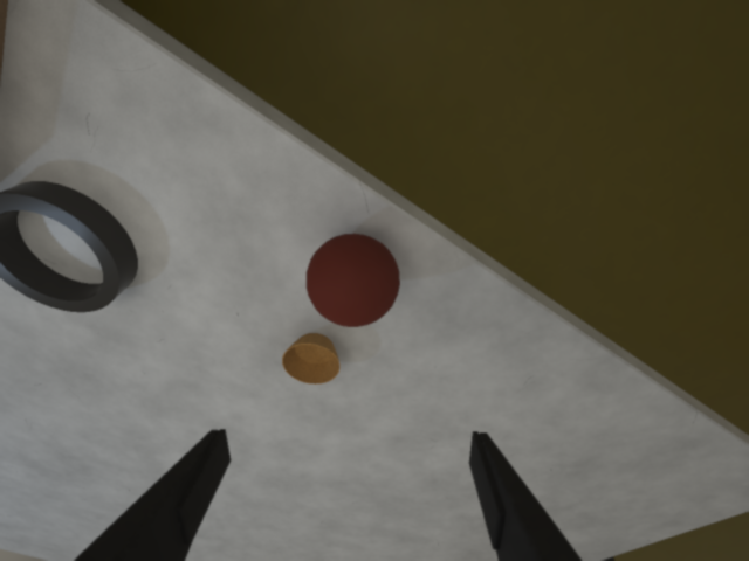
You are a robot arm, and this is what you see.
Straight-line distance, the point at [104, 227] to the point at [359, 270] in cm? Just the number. 19
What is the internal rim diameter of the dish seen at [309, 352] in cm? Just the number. 5
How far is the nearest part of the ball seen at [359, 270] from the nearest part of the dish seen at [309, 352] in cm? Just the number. 5
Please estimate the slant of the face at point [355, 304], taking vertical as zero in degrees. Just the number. 80
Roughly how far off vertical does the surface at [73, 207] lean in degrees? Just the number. 1
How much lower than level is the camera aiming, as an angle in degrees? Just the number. 56
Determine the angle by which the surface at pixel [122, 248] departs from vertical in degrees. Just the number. 0
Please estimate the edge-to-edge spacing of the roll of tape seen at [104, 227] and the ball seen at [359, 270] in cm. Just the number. 14
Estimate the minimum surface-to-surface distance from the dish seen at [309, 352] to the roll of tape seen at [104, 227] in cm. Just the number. 13
